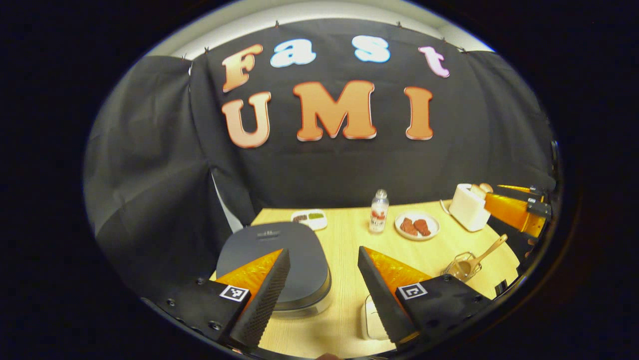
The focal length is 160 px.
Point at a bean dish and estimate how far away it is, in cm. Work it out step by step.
Position in the image: (309, 218)
Opposite edges: (290, 220), (327, 220)
Size in pixels = 327 - 290 = 37 px
Real size ~ 17.3 cm
Depth = focal length * real size / size in pixels = 160 * 17.3 / 37 = 74.8 cm
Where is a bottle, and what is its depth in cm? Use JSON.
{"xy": [378, 216], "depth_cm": 52.9}
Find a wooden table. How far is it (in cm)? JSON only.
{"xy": [344, 250], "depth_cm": 51.2}
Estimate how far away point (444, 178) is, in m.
0.633
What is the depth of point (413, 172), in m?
0.668
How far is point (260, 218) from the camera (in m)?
0.777
